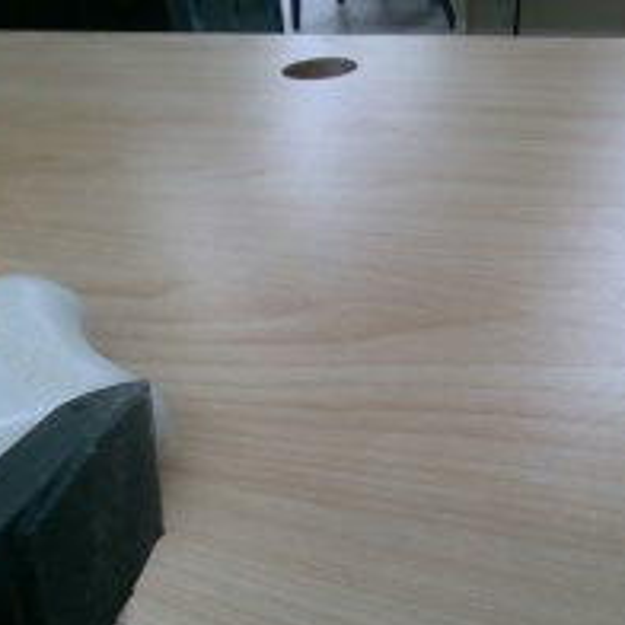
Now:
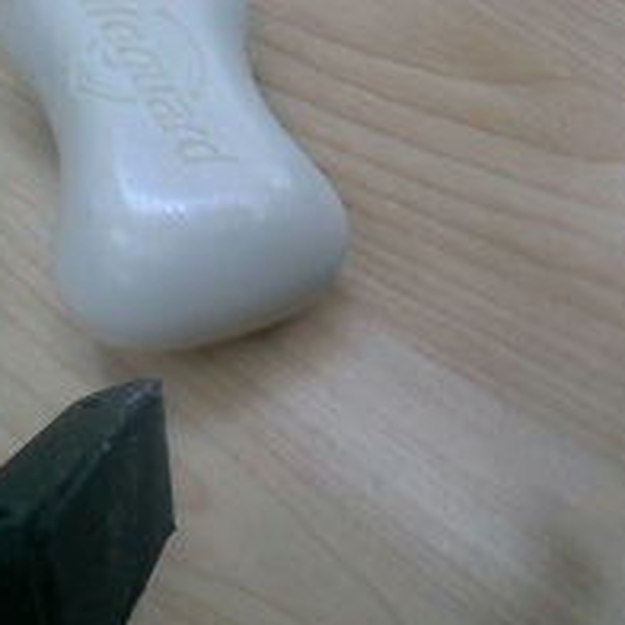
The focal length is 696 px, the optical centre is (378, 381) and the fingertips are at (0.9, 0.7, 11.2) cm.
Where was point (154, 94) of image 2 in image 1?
[8, 356]
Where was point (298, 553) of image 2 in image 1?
out of view
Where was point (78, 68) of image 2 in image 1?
out of view
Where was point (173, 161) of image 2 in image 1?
[23, 387]
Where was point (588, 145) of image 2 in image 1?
[356, 331]
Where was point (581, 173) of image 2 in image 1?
[353, 349]
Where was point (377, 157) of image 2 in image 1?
[200, 379]
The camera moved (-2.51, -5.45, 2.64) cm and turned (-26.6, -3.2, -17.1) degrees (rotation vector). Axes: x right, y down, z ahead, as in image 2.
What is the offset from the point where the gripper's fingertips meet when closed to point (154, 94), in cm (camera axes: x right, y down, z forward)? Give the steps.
In image 1: (8, 356)
Lens distortion: small
Without the rotation = (8, 356) rotated by (26.6, 3.2, 17.1) degrees = (76, -116)
Disparity in y = -116 - 94 = -210 px
Pixels from centre = -116 - 381 = -497 px
Depth = (focal length · move down - pixels from centre · move ahead) / disparity = (696 · (-5.45) - (-497) · 2.64) / (-210) = (-3793.2 - (-1312.08)) / (-210) = -2481.12 / (-210) = 11.8 cm
Right of the camera = (x - centre x) · depth / focal length = (154 - 378) · 11.8 / 696 = -3.8 cm
Down from the camera = (y - centre y) · depth / focal length = (94 - 381) · 11.8 / 696 = -4.9 cm
From the fingertips = (right, down, depth) - fingertips = (-3.8, -4.9, 11.8) - (0.9, 0.7, 11.2) = (-4.7, -5.6, 0.6) cm
Would the fingertips close on that exact spot? no
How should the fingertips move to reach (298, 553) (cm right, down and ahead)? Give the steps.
In image 1: out of view, so can't triangulate
Depth by eye ≈ 12.0 cm
Right of the camera = (x - centre x) · depth / focal length = (298 - 378) · 12.0 / 696 = -1.4 cm
Down from the camera = (y - centre y) · depth / focal length = (553 - 381) · 12.0 / 696 = 3.0 cm
From the fingertips = (right, down, depth) - fingertips = (-1.4, 3.0, 12.0) - (0.9, 0.7, 11.2) = (-2.3, 2.3, 0.8) cm
Would the fingertips close on that exact spot? no
